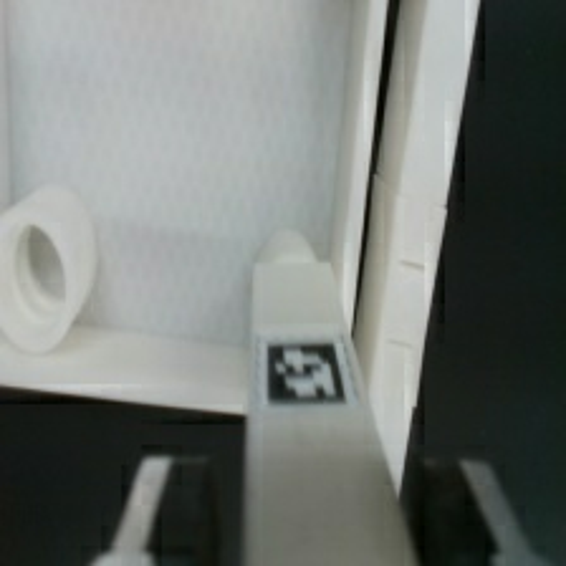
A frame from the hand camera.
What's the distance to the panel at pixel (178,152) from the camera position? 0.178 meters
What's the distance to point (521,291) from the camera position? 0.205 meters
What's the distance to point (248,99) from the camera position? 0.177 meters
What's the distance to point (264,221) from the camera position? 0.187 meters
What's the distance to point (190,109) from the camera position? 0.176 meters
